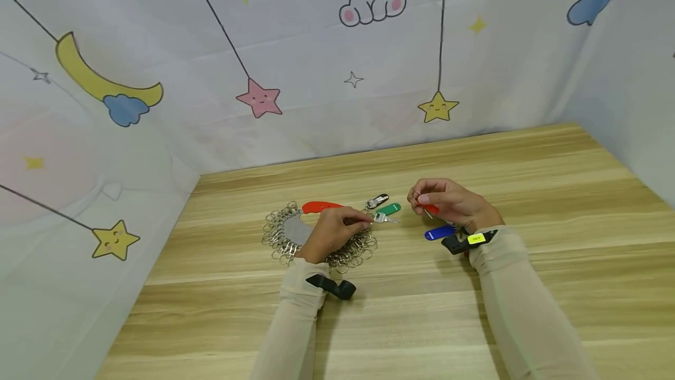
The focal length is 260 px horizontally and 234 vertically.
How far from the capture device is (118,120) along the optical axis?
22.11 inches

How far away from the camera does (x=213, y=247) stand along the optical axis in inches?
22.39

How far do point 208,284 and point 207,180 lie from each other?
1.139 feet

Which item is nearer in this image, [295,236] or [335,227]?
[335,227]

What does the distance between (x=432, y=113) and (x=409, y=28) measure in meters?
0.216

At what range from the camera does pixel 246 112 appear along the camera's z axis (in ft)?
2.031

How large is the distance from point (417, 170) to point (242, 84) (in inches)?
17.50

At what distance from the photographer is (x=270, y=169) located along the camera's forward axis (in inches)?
28.48

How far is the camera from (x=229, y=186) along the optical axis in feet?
2.322

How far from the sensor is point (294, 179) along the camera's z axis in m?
0.673

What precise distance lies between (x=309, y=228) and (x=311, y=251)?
0.426 ft

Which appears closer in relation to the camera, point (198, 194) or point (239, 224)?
point (239, 224)

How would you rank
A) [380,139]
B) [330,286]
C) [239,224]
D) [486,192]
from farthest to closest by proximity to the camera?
[380,139], [239,224], [486,192], [330,286]

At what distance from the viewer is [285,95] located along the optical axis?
1.906 ft

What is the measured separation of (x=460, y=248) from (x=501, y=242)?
0.191 feet

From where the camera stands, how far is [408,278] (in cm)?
44.8

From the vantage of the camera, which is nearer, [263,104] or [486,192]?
[486,192]

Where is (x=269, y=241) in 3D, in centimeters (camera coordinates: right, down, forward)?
(-15.4, 12.3, 55.1)

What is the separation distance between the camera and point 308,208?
0.596 m

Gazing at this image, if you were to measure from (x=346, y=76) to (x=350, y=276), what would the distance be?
44.7 cm

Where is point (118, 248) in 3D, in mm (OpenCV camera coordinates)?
(-437, 127, 504)

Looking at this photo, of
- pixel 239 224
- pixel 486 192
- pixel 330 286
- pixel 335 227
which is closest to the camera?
pixel 330 286

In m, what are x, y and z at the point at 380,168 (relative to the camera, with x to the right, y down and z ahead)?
(0.094, -0.057, 0.629)
